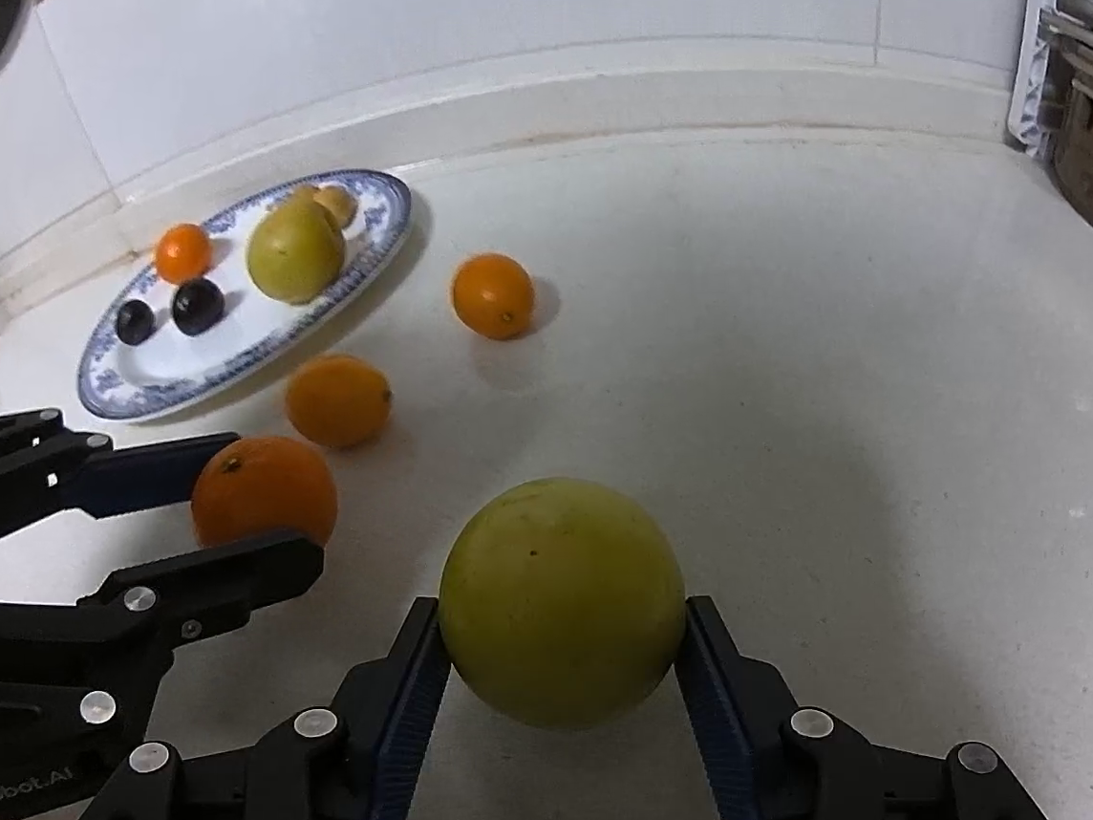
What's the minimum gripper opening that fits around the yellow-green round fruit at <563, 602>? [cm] 4.5 centimetres
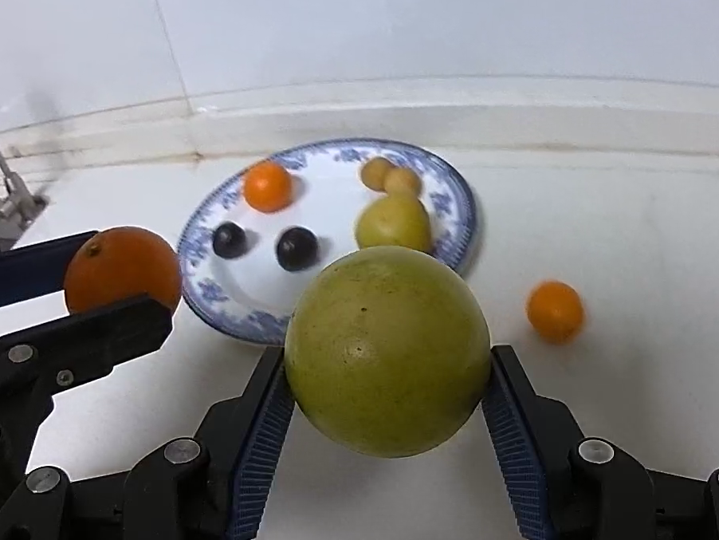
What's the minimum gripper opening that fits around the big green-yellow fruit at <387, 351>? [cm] 4.5 centimetres
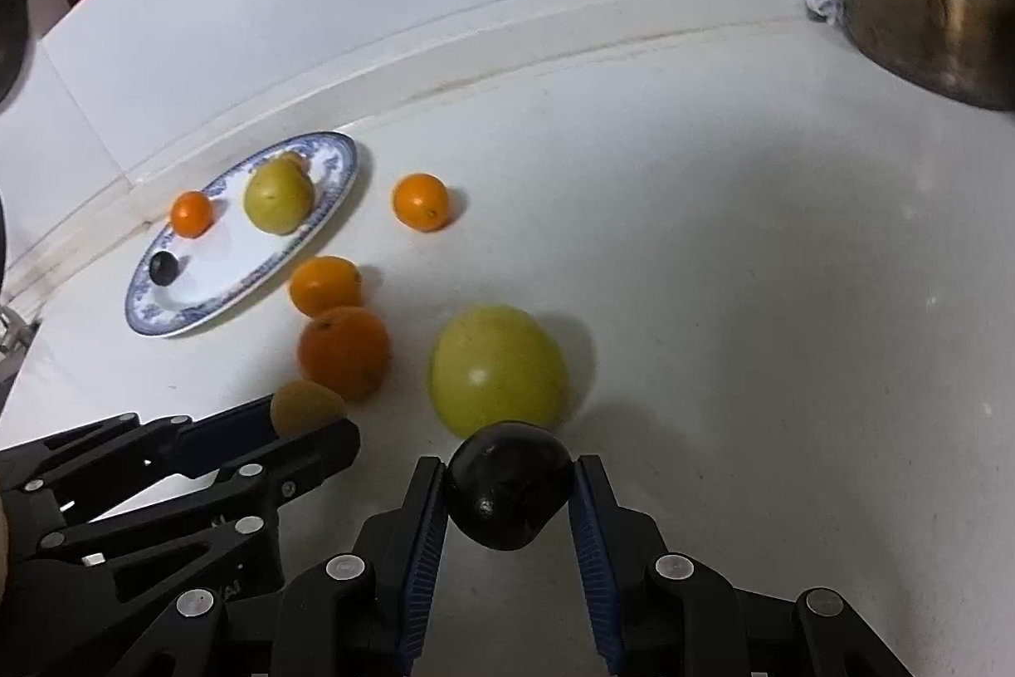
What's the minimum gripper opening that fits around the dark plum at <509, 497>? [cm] 3.1 centimetres
